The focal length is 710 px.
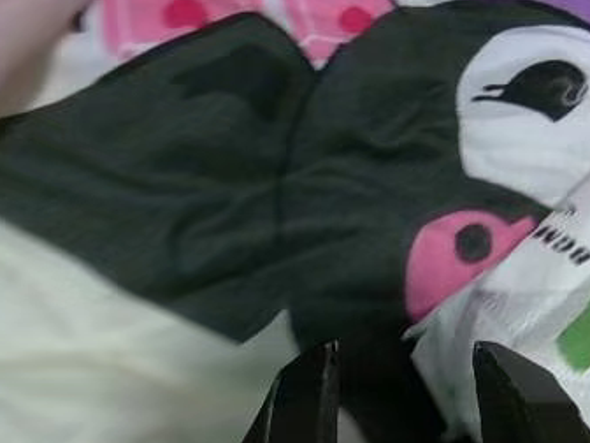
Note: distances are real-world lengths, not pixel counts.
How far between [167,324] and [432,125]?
70mm

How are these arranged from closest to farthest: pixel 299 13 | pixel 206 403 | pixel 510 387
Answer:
pixel 510 387, pixel 206 403, pixel 299 13

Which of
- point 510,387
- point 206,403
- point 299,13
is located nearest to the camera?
point 510,387

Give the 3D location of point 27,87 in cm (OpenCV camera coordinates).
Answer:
(-5.0, -2.5, 14.0)

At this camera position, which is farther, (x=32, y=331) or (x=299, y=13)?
(x=299, y=13)

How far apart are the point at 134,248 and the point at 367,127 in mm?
55

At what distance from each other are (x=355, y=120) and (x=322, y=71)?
1.3 cm

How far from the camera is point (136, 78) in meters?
0.15

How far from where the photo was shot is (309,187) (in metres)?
0.15

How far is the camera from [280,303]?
0.14 metres

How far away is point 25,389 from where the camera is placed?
5.19 inches

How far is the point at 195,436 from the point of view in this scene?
0.13 meters

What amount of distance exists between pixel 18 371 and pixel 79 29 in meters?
0.07

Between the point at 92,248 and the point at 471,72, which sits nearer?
the point at 92,248

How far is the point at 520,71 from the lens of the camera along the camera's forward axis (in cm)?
16.2

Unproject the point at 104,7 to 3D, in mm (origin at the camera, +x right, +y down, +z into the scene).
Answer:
(-36, -41, 144)

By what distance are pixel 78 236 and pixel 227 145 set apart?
0.04m

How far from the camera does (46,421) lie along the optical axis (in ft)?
0.43

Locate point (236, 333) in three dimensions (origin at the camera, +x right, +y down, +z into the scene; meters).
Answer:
(-0.011, 0.022, 0.139)

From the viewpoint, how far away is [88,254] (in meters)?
0.14

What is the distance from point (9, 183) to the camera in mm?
139

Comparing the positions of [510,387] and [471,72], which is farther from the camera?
[471,72]
